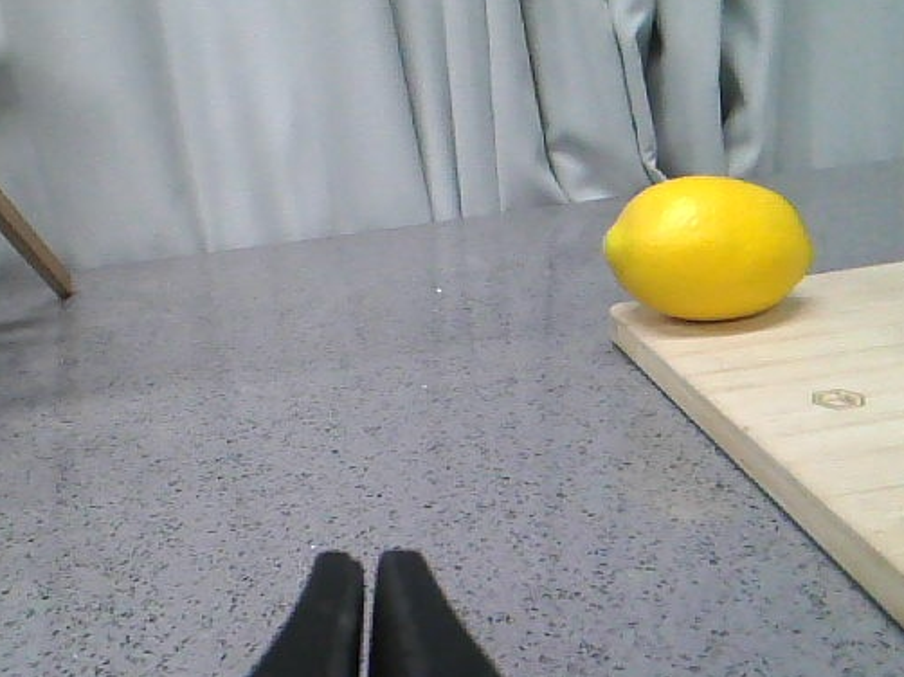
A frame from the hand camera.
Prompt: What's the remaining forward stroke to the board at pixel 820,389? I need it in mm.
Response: 206 mm

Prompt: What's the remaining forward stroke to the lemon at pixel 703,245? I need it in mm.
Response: 263 mm

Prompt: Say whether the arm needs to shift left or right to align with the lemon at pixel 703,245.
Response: Right

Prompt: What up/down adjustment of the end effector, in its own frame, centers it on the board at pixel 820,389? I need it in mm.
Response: Down by 54 mm

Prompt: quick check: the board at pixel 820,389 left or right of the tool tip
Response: Right

